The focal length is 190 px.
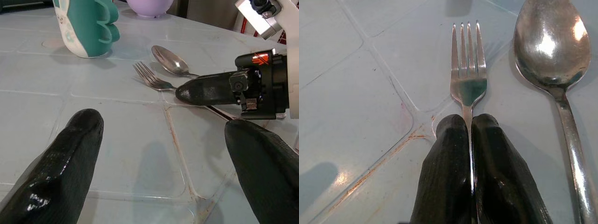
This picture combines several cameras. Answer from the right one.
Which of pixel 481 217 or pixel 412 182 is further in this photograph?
pixel 412 182

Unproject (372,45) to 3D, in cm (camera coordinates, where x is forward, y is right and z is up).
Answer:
(15.8, -6.3, 5.3)

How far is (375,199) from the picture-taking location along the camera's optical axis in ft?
0.300

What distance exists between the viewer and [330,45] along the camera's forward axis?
17.0 centimetres

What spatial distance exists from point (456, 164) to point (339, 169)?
7.6 centimetres

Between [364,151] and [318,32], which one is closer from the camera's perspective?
[364,151]

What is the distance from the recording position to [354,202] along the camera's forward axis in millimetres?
93

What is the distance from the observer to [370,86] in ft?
0.434

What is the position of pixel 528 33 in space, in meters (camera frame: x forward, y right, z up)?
(0.113, 0.048, 0.045)

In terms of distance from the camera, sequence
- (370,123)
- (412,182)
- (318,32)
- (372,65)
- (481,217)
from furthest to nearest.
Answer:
(318,32) > (372,65) > (370,123) > (412,182) > (481,217)

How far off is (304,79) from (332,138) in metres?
0.071

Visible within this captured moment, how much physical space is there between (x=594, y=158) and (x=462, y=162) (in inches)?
2.45

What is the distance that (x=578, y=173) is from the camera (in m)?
0.080

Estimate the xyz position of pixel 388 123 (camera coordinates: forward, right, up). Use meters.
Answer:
(0.114, -0.036, -0.009)

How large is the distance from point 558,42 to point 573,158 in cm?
6.3

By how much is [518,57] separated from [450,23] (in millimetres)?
67

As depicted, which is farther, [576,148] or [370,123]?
[370,123]

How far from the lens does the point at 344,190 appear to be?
3.82 inches

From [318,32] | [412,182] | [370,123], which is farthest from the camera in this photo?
[318,32]

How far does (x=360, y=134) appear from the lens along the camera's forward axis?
11.3 centimetres

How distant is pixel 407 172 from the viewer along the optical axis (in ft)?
0.314

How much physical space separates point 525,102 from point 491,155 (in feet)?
0.174

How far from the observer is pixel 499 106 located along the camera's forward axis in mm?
108
